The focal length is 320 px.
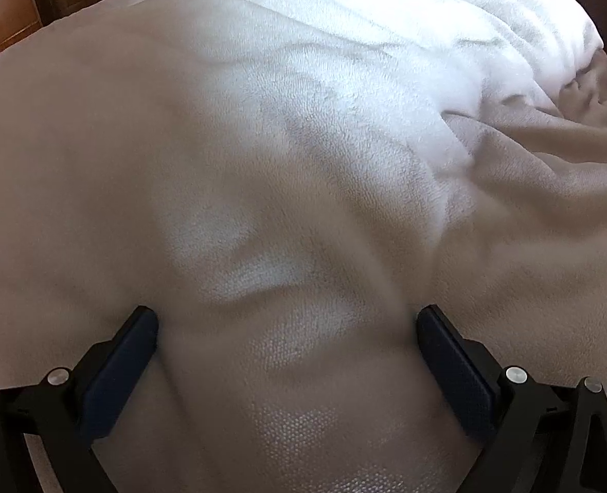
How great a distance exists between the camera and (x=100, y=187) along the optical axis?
0.120 meters

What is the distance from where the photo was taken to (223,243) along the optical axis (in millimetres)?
114

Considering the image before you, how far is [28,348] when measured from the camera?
84 mm

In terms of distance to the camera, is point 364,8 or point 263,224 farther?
point 364,8

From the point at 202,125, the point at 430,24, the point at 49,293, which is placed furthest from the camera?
the point at 430,24

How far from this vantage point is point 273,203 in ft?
0.396

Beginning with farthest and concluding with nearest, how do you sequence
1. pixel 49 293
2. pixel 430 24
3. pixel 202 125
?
pixel 430 24 → pixel 202 125 → pixel 49 293

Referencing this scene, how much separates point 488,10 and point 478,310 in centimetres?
28.4

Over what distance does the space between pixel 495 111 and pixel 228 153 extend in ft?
0.628

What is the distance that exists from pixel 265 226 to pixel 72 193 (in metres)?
0.094

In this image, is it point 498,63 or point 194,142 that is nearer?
point 194,142

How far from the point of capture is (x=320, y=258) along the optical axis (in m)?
0.113

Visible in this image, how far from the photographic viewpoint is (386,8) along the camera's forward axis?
180mm

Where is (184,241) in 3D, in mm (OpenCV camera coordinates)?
(-45, -2, 114)

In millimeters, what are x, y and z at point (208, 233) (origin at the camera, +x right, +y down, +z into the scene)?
(-36, -5, 115)

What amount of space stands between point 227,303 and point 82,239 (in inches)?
2.76

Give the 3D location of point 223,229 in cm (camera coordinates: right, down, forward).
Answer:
(-3.0, -0.6, 11.6)

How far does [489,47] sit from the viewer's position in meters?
0.189

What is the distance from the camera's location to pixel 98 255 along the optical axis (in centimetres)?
10.8

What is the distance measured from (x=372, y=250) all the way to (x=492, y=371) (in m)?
0.063

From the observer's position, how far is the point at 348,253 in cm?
11.5

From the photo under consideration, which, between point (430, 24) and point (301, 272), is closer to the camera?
point (301, 272)

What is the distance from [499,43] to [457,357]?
26.1 cm
